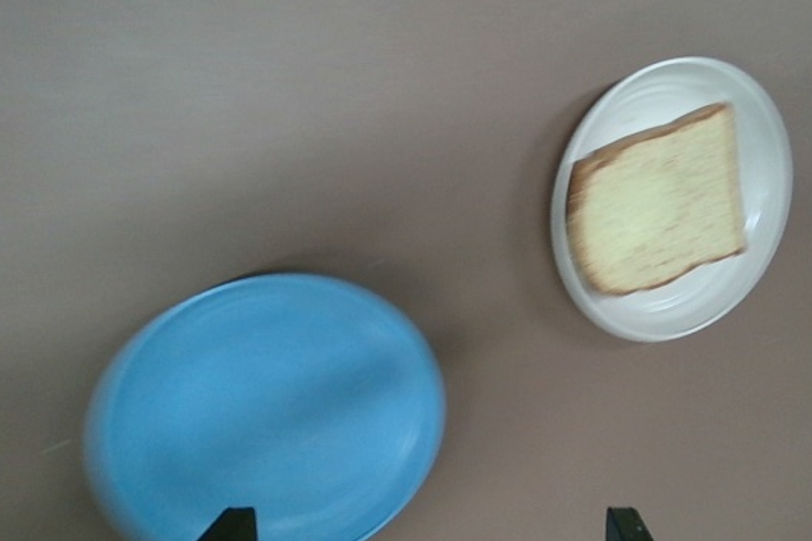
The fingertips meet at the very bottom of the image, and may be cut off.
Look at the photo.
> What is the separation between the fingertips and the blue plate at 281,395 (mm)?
About 240 mm
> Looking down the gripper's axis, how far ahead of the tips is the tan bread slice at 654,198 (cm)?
About 26.9 cm
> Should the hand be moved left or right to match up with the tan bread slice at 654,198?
Right
